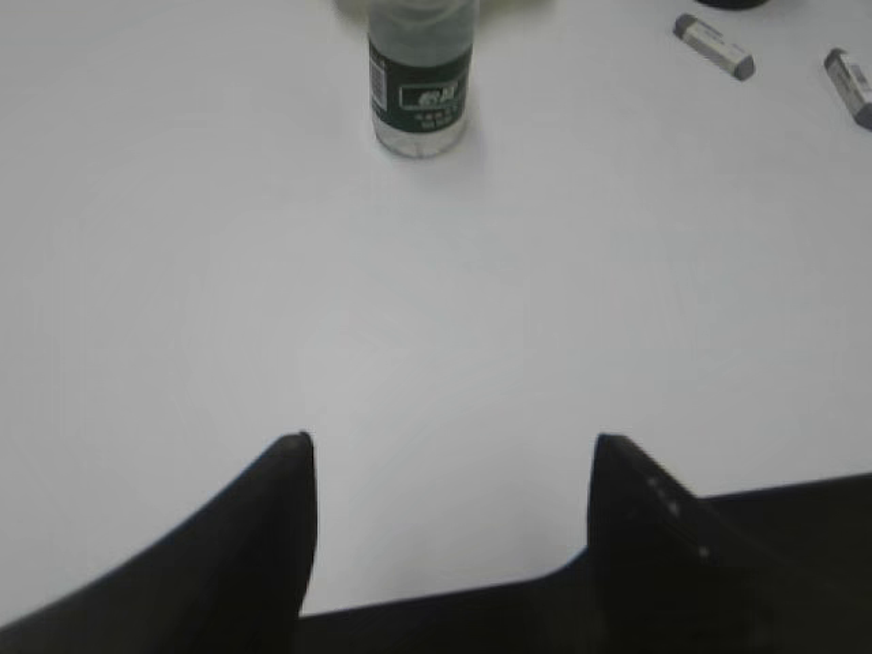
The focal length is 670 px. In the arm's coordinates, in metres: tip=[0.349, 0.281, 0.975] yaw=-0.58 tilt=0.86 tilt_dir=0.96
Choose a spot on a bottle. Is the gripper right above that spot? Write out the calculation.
Bottle: at (418, 37)
Where the gripper would land: (420, 590)
Offset right in the image: about -0.009 m
Offset up in the image: about 0.250 m
Image right, in the arm's axes = (cos(yaw), sin(yaw)) = (cos(-0.58), sin(-0.58)) = (0.836, -0.548)
Image up, in the arm's axes = (-sin(yaw), cos(yaw)) = (0.548, 0.836)
Move = offset right * image right + offset up * image up = -0.009 * (0.836, -0.548) + 0.250 * (0.548, 0.836) = (0.129, 0.214) m
Target = tip + move = (0.349, 0.281) + (0.129, 0.214) = (0.478, 0.495) m
Distance to move = sqrt(0.129^2 + 0.214^2) = 0.250 m
Lined up (within 0.02 m)? 0.250 >= 0.02, so no
